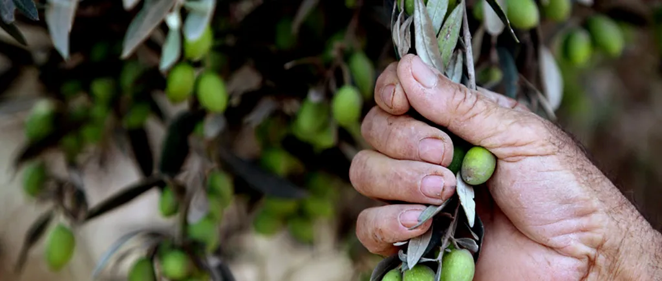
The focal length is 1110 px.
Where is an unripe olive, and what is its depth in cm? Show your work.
Position in the image: (59, 247)
Endpoints: (54, 271), (64, 225)
Size in the image = √((64 - 54)² + (271 - 225)²) = 47 px
Physical size ≈ 2.3 cm
Depth = focal length · physical size / size in the image = 1110 · 2.3 / 47 = 54.3 cm
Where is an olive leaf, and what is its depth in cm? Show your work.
Position in the image: (125, 196)
Endpoints: (84, 219), (161, 177)
Size in the image = √((161 - 84)² + (219 - 177)²) = 88 px
Physical size ≈ 4.2 cm
Depth = focal length · physical size / size in the image = 1110 · 4.2 / 88 = 53.0 cm
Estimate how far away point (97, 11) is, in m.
0.533
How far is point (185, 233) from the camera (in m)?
0.506
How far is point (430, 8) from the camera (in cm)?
40.5
